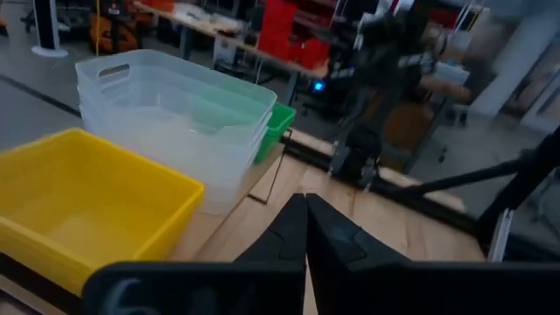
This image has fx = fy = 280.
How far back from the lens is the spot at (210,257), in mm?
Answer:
461 mm.
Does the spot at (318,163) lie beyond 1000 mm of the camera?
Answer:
No.
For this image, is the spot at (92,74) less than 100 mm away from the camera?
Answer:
No.
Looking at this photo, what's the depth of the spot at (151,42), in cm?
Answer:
357.7 cm.
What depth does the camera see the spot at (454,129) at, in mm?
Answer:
4197 mm.
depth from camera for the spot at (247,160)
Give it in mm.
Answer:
317 mm.
